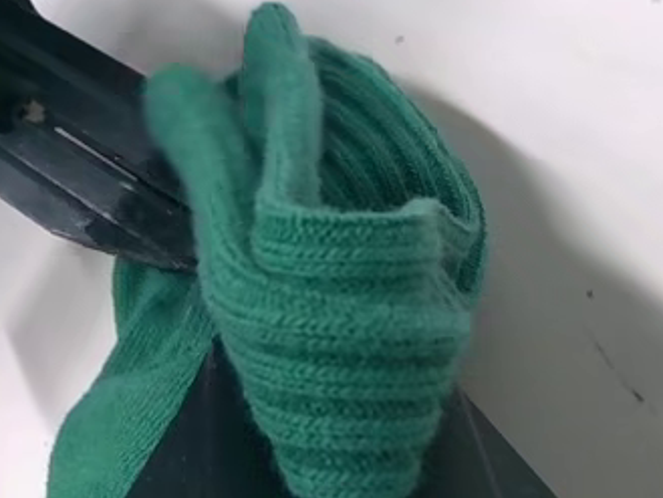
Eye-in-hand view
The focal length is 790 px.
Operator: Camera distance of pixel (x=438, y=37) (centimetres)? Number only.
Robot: 15.2
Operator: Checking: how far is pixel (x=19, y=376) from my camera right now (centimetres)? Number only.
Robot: 19.7
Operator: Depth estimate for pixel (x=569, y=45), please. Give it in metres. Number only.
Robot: 0.135
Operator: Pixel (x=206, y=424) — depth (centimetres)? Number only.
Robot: 6.9
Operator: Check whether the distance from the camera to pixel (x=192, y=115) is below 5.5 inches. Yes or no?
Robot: Yes
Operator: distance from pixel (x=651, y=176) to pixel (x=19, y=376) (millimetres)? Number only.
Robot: 155
